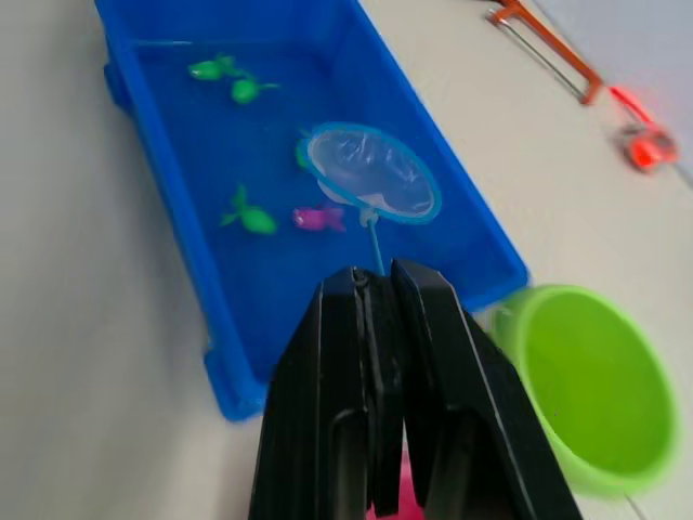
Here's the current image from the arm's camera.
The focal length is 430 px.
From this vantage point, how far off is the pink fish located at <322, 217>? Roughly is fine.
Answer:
276 millimetres
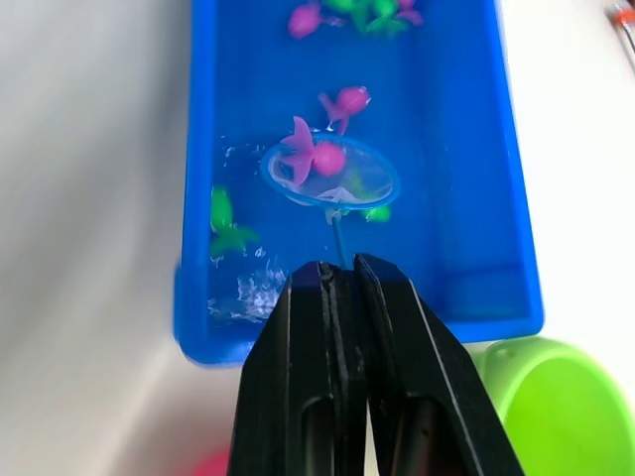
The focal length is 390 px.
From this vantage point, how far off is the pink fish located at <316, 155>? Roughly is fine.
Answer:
225 millimetres
